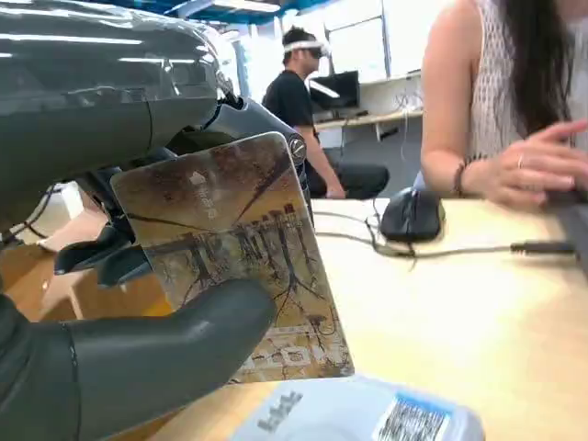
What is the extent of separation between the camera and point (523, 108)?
653mm

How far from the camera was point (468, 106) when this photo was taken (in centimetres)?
70.3

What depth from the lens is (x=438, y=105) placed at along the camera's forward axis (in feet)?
2.33

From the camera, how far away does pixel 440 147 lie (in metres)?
0.72

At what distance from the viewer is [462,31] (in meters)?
0.67

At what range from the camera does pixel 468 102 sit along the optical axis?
0.70 meters
